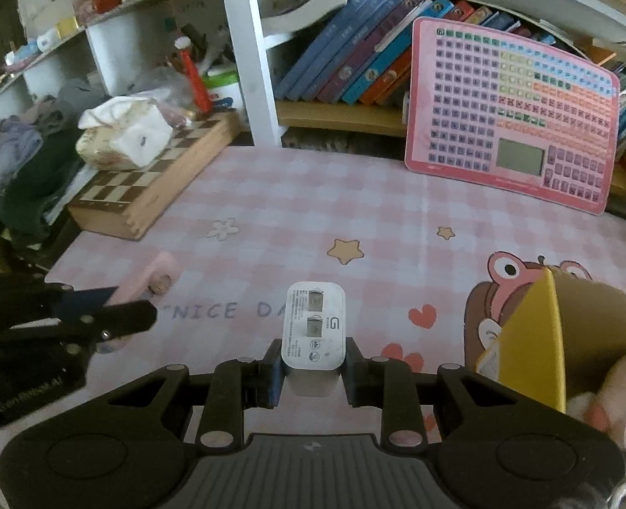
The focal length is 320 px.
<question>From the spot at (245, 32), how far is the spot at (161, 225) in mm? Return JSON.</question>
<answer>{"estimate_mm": 281}</answer>
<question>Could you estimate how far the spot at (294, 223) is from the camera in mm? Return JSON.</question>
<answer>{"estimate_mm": 351}</answer>
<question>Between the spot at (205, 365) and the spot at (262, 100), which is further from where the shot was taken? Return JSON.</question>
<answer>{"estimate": "spot at (262, 100)"}</answer>
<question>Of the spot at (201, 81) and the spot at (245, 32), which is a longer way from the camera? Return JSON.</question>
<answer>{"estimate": "spot at (201, 81)"}</answer>
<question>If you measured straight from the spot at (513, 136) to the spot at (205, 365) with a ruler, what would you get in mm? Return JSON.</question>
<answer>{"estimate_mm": 435}</answer>
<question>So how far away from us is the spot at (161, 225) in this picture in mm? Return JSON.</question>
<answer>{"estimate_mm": 372}</answer>
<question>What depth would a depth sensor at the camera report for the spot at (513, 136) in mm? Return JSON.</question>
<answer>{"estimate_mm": 337}</answer>
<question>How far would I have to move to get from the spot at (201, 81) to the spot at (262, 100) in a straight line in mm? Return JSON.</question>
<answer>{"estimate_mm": 131}</answer>
